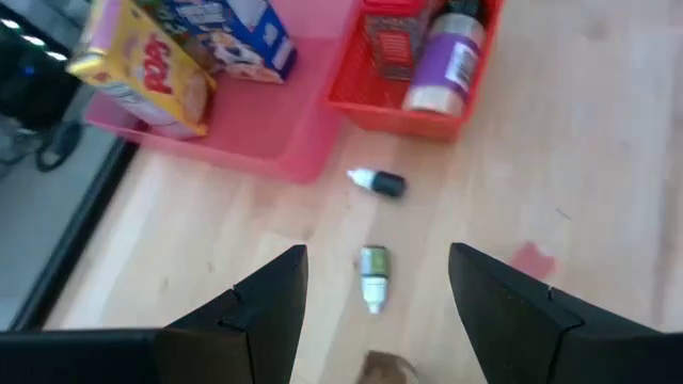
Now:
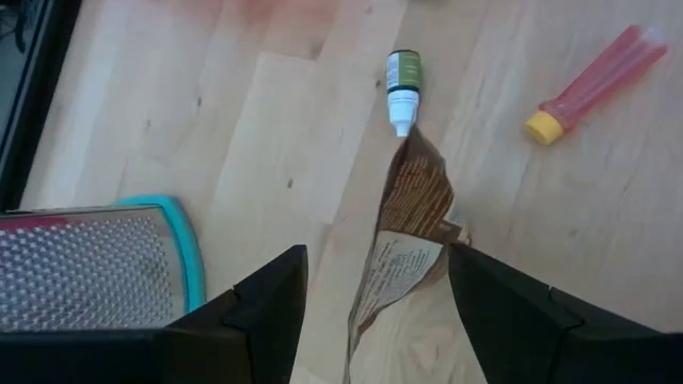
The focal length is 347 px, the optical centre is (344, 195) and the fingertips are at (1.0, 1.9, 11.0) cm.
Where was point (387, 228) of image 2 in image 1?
out of view
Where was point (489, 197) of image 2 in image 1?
[445, 366]
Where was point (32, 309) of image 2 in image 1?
out of view
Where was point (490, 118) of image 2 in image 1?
[442, 295]
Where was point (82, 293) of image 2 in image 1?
out of view
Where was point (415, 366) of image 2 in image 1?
out of view
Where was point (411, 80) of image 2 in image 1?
[380, 270]
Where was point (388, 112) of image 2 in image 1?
[363, 293]
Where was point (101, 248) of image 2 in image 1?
out of view
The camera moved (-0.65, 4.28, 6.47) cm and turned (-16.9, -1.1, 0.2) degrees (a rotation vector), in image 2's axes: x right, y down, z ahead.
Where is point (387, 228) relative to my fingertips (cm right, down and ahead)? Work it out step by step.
Match in image 1: out of view, so can't triangulate
Depth: about 11.5 cm
Right of the camera = (x - centre x) * depth / focal length = (387 - 344) * 11.5 / 347 = 1.4 cm
Down from the camera = (y - centre y) * depth / focal length = (228 - 195) * 11.5 / 347 = 1.1 cm
From the fingertips = (right, down, depth) - fingertips = (1.4, 1.1, 11.5) - (1.0, 1.9, 11.0) = (0.4, -0.8, 0.5) cm
Would closing now pinch that exact spot? maybe
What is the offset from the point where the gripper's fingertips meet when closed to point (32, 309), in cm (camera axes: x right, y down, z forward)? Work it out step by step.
Match in image 1: out of view, so can't triangulate
Depth: about 16.1 cm
Right of the camera: about -14.7 cm
Down from the camera: about 5.4 cm
From the fingertips = (right, down, depth) - fingertips = (-14.7, 5.4, 16.1) - (1.0, 1.9, 11.0) = (-15.7, 3.5, 5.1) cm
Would closing now pinch that exact spot? no
